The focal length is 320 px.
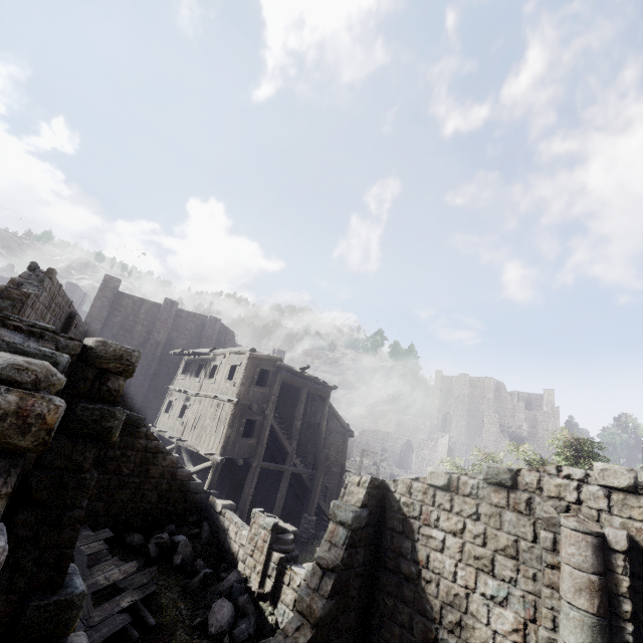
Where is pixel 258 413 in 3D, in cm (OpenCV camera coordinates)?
(-354, 518, 1811)

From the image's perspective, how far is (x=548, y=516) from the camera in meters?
6.70

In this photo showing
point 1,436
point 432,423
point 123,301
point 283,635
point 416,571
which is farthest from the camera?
point 432,423

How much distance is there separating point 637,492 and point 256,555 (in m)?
11.1

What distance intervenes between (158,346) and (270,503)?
17131 mm

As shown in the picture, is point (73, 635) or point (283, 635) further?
point (283, 635)

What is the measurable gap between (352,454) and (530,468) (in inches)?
1700

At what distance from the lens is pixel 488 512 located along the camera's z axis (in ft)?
25.1

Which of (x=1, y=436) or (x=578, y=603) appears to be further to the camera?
(x=578, y=603)

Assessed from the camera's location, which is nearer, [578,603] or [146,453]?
[578,603]

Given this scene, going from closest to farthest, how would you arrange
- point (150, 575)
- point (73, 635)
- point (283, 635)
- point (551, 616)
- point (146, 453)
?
point (73, 635) < point (551, 616) < point (283, 635) < point (150, 575) < point (146, 453)

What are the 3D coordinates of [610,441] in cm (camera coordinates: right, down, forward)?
(5612, 2333, 6247)

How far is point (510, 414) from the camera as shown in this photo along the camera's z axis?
5778cm

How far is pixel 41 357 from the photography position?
3389mm

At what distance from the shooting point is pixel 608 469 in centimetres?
652

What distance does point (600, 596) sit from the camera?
568cm

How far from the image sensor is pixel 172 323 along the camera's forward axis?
30234mm

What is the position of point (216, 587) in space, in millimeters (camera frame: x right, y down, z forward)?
(-3554, 8995, 10883)

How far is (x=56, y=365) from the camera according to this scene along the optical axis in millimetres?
3471

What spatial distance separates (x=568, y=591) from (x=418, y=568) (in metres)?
3.33

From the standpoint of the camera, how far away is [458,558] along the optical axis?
25.3ft

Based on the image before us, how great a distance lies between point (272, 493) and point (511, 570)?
16336mm

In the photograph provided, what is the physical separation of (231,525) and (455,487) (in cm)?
980
